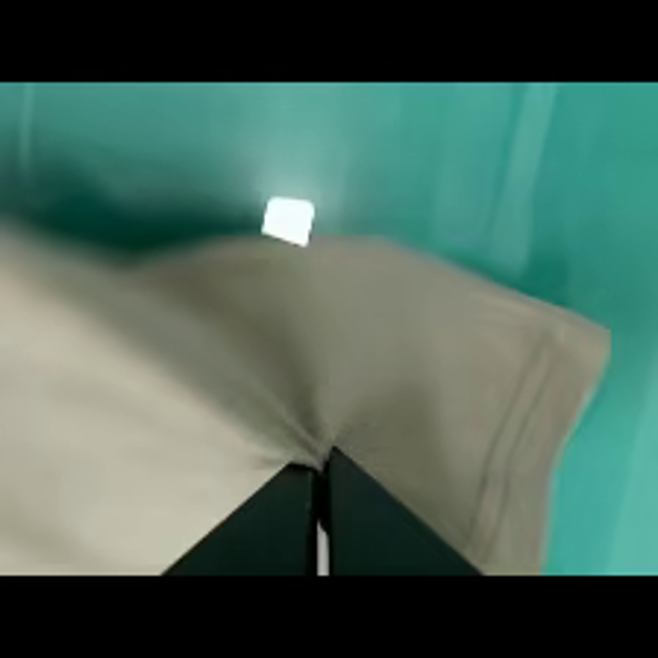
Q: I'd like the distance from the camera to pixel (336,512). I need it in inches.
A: roughly 5.1 inches
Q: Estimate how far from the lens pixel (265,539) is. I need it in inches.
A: roughly 4.6 inches
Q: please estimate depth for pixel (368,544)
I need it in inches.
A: roughly 4.5 inches
